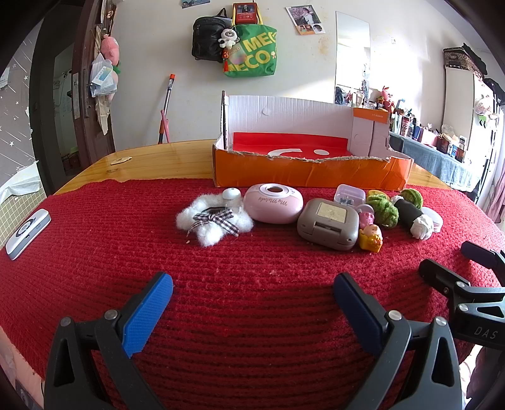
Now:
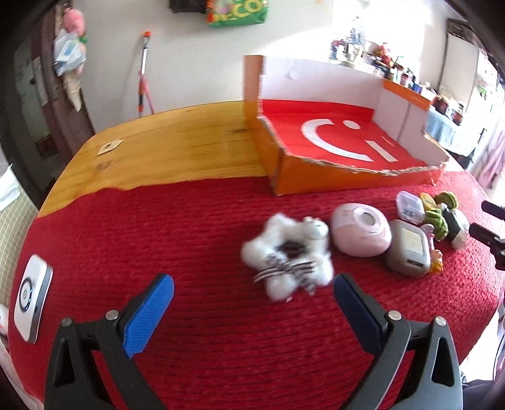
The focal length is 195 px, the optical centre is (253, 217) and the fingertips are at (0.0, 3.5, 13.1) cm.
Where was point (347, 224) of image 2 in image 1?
[251, 191]
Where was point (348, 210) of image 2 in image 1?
[259, 185]
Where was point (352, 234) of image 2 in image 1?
[254, 197]
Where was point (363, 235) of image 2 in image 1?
[262, 196]
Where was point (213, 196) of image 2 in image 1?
[172, 186]
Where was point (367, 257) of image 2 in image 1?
[277, 224]
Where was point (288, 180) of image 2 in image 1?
[223, 172]
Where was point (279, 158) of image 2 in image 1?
[213, 153]
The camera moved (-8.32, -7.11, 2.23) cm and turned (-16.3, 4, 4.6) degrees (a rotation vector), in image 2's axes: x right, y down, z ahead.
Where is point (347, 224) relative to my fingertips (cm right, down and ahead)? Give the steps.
Match in image 1: (251, 191)
Lens distortion: small
Corrected for the turn = (251, 191) rotated by (16.3, -4, -4.6) degrees = (232, 131)
Parallax in x = 232 - 347 = -115 px
Pixels from centre = 232 - 253 = -21 px
Depth = (focal length * move right - pixels from centre * move ahead) / parallax = (195 * (-8.32) - (-21) * 2.23) / (-115) = (-1622.4 - (-46.83)) / (-115) = -1575.57 / (-115) = 13.7 cm
Right of the camera ≈ 7.2 cm
Down from the camera ≈ 0.5 cm
Offset = (right, down, depth) - fingertips = (7.2, 0.5, 13.7) - (0.0, 3.5, 13.1) = (7.2, -3.0, 0.6) cm
If I closed now, would that point be between the fingertips? no
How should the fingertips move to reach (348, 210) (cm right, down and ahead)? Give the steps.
Match in image 1: (259, 185)
Lens distortion: too large to triangulate
Depth by eye ≈ 13.5 cm
Right of the camera ≈ 7.2 cm
Down from the camera ≈ -0.5 cm
Offset = (right, down, depth) - fingertips = (7.2, -0.5, 13.5) - (0.0, 3.5, 13.1) = (7.2, -4.0, 0.4) cm
If I closed now, would that point be between the fingertips? no
